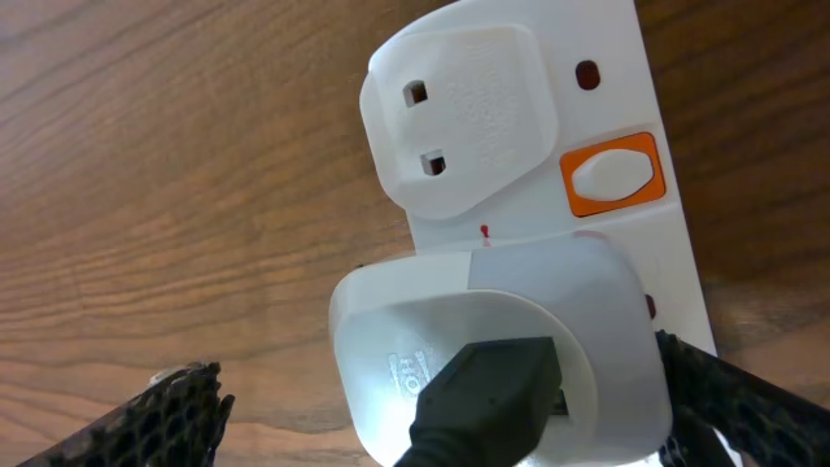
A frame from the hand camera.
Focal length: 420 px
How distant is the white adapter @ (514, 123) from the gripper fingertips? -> 6.5 centimetres
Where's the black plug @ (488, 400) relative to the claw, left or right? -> right
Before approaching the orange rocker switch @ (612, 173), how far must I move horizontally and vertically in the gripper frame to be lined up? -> right by 4.6 centimetres, up by 4.3 centimetres
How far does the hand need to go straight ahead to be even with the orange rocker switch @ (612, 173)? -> 2.1 centimetres
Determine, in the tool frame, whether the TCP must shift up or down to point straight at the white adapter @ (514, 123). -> up
